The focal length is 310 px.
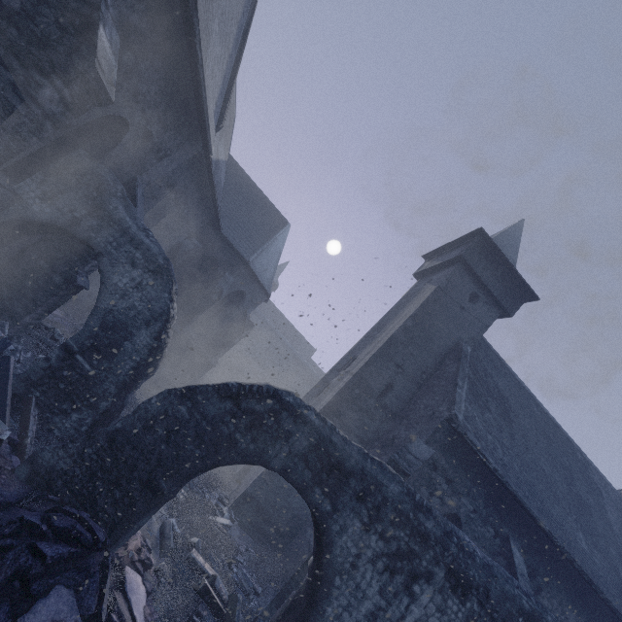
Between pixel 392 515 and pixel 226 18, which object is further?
pixel 226 18

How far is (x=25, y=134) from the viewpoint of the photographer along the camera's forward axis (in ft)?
14.3

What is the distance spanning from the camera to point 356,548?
5266 mm

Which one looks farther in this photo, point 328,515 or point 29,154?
point 29,154

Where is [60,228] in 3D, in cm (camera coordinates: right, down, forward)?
(-535, -176, 665)

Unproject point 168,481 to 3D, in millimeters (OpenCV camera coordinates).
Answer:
(-2280, 2731, 4980)

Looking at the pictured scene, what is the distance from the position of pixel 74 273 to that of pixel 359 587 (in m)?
9.06

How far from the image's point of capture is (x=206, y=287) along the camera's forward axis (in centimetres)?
1720

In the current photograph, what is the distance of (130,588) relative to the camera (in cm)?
491

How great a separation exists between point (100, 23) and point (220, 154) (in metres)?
8.84

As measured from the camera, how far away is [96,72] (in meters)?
4.35

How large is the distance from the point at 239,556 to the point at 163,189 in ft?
36.5

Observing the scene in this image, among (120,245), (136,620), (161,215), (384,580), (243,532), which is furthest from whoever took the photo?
(161,215)

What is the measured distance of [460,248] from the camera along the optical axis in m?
14.9

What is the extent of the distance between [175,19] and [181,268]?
40.9ft

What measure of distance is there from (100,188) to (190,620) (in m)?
8.45

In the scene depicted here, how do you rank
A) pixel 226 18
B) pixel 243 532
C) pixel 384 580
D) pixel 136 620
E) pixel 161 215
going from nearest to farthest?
pixel 136 620 → pixel 384 580 → pixel 226 18 → pixel 243 532 → pixel 161 215

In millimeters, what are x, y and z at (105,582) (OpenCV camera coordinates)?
(-2824, 3733, 4273)

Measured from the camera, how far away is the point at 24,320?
7.45 m

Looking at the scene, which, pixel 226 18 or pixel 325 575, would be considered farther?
pixel 226 18

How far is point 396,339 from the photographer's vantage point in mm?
12867

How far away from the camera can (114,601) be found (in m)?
4.39

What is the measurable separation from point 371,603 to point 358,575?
0.49m
